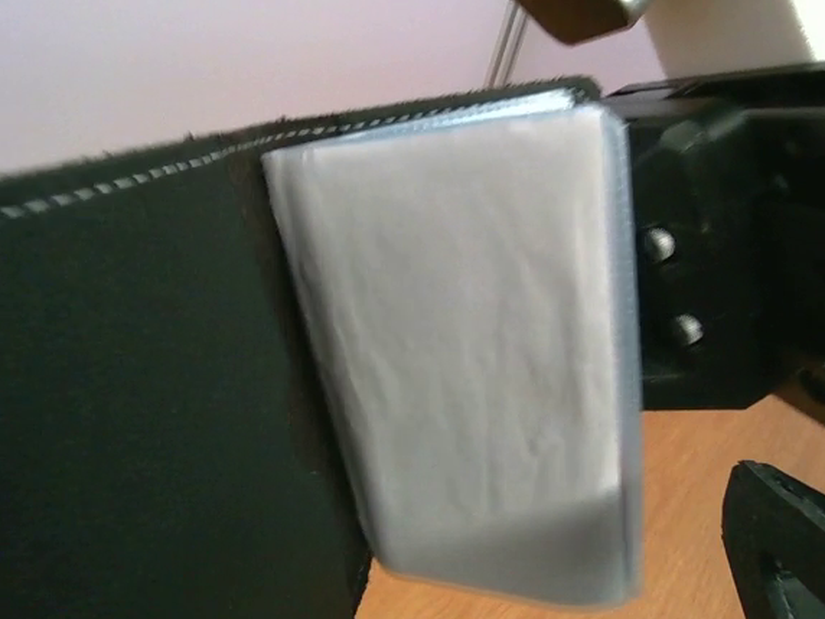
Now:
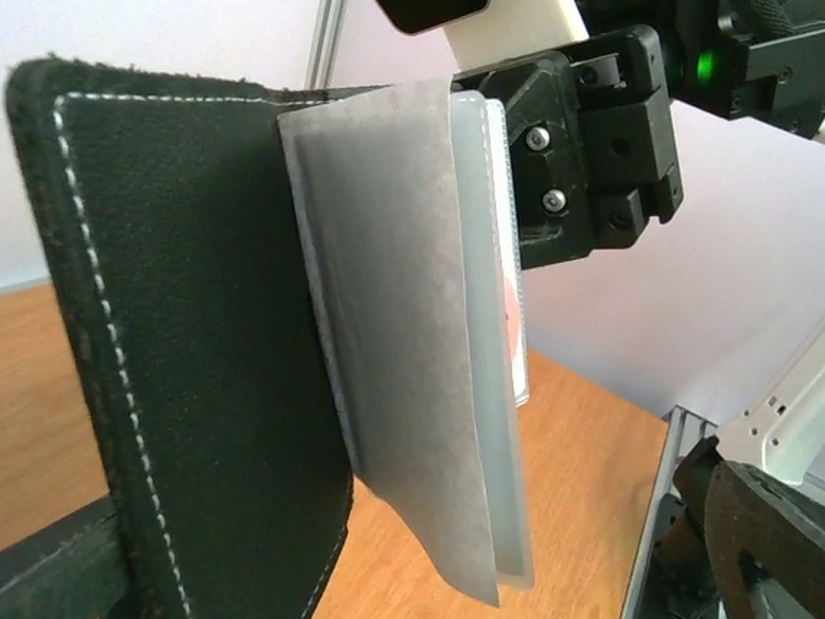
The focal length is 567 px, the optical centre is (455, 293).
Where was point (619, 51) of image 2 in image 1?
moved
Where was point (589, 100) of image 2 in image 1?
moved
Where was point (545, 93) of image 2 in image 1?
moved
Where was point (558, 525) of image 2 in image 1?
hidden
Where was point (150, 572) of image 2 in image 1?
on the gripper
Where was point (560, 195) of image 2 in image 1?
moved
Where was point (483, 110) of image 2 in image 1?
moved
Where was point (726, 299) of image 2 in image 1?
out of view
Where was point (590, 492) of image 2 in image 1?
hidden
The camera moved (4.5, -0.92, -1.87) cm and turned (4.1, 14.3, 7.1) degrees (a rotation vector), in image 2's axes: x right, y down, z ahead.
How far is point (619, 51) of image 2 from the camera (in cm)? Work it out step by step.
In image 1: it moved, so can't triangulate
Depth by eye: about 17.3 cm
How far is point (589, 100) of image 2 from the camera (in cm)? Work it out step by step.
In image 1: it moved, so can't triangulate
Depth by eye: about 17.8 cm
